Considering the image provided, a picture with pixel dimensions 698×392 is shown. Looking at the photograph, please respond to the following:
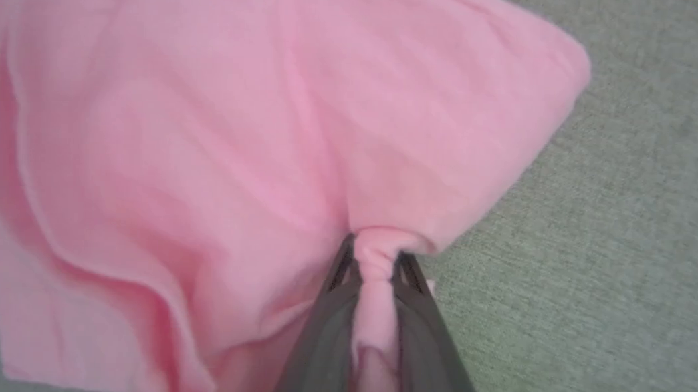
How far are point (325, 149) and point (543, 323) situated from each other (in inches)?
3.46

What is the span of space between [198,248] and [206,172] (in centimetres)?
2.4

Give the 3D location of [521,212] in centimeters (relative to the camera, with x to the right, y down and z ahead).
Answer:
(5.5, 0.5, 10.4)

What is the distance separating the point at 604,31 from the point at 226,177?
13.4 cm

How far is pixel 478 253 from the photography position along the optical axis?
0.104m

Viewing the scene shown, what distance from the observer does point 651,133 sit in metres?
0.103

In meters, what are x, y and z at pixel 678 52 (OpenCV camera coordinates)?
(0.112, -0.049, 0.106)

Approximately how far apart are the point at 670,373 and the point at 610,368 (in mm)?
20

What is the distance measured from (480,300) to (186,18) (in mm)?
132

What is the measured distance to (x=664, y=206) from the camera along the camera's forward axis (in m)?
0.100

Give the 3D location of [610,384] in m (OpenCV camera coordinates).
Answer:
(0.083, 0.060, 0.097)

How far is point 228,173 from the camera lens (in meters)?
0.106

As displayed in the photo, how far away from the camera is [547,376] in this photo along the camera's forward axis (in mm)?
99

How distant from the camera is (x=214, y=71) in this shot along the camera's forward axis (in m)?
0.108

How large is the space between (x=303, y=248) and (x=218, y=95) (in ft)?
0.183

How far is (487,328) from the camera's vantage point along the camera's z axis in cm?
10.2

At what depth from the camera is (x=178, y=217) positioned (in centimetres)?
10.5

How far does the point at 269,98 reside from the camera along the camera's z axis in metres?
0.106
